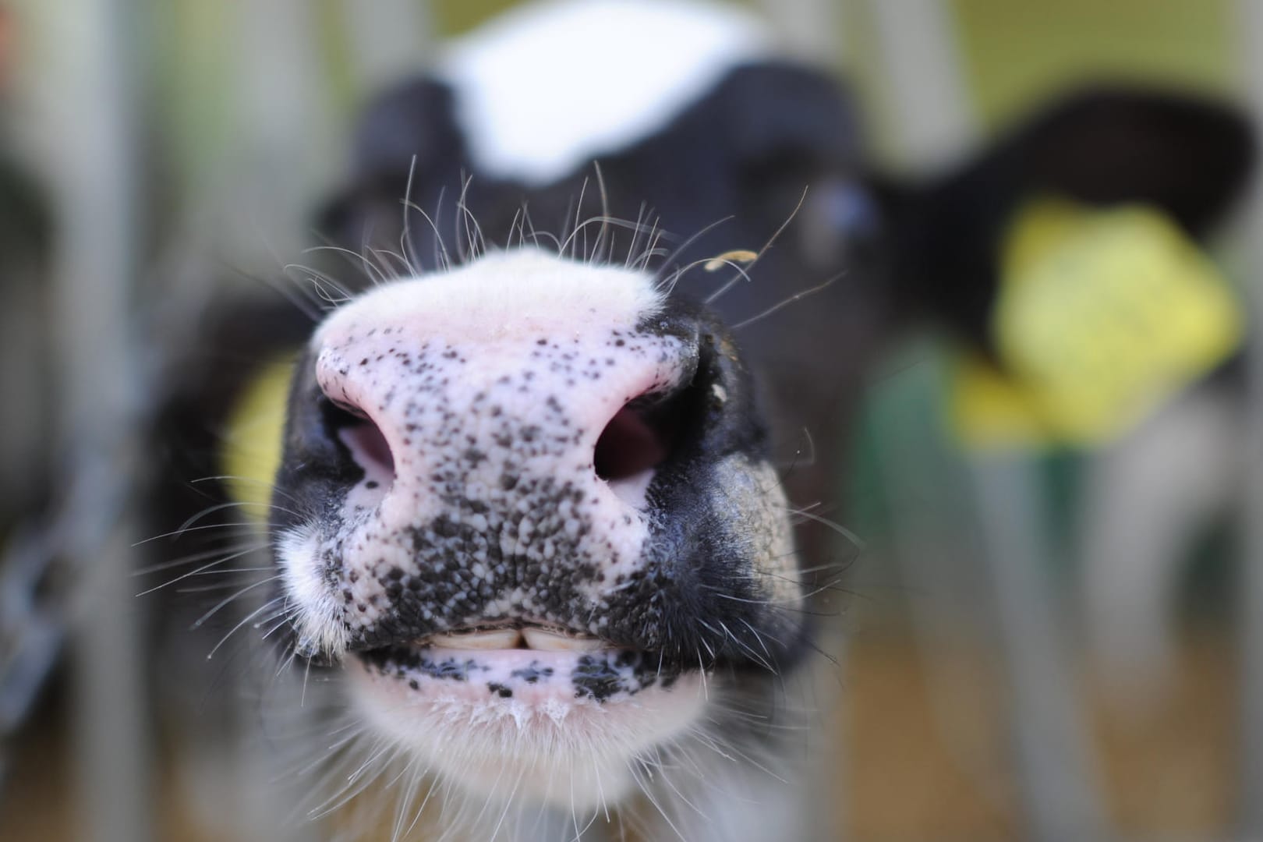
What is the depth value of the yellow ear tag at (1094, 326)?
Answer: about 0.337 meters
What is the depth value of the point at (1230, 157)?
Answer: about 0.363 meters
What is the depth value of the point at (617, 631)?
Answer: about 0.174 meters
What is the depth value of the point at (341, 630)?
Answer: about 0.178 meters
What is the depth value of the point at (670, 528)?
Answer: about 0.176 meters
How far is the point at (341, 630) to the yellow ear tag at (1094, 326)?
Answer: about 0.223 meters
